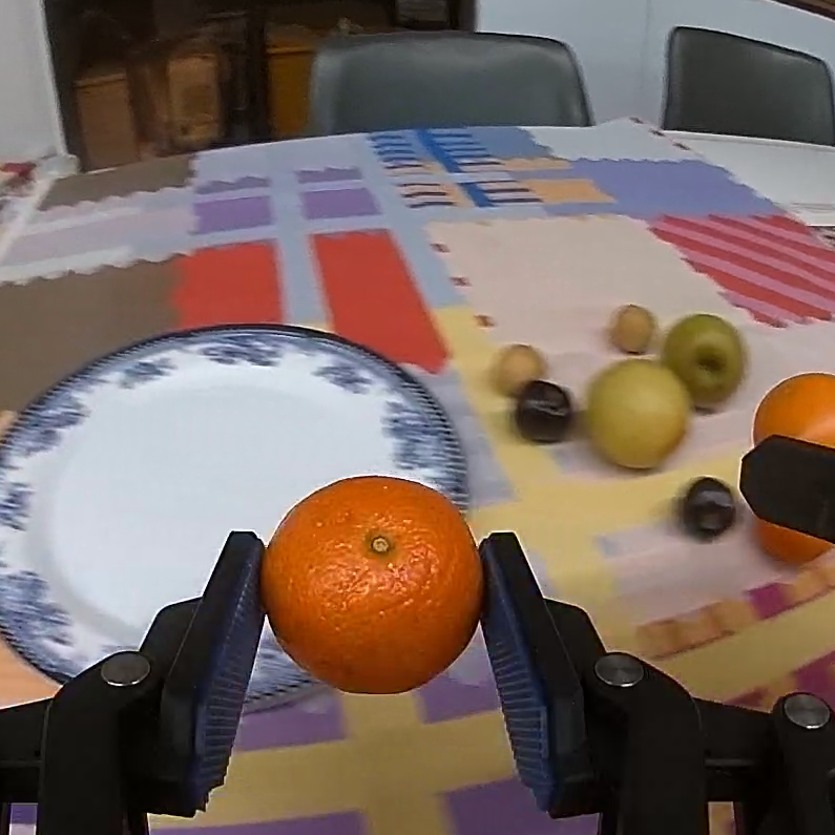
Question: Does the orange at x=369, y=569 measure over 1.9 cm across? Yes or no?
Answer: Yes

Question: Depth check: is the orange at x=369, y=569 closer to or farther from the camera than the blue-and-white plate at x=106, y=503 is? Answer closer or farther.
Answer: Closer

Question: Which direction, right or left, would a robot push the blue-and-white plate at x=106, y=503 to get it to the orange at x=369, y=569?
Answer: Right

